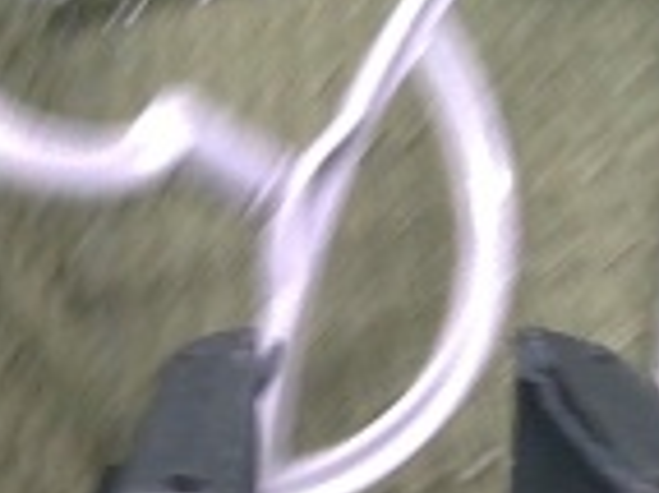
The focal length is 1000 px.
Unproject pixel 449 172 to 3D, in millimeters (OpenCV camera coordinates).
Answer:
(32, -19, 275)

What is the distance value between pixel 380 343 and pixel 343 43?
102mm

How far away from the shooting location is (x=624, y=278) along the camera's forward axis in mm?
253

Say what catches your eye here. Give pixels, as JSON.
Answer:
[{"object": "hanger", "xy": [2, 149]}]

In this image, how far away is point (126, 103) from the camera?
0.303 metres

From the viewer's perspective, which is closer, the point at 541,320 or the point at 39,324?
the point at 39,324

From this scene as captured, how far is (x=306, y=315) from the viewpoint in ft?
0.843

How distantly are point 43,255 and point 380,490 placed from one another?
0.320 feet

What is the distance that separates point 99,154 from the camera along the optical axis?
0.560ft

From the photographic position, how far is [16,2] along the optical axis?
0.922 ft

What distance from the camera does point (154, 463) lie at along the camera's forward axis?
3.24 inches

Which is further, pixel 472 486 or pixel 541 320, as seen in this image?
pixel 541 320

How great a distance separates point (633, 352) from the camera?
0.794 feet

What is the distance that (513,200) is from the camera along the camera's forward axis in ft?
0.885

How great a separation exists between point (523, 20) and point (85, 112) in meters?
0.132

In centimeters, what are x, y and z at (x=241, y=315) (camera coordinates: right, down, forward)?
(-2.3, 1.8, 26.0)

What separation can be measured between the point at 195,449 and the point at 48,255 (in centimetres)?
16.8
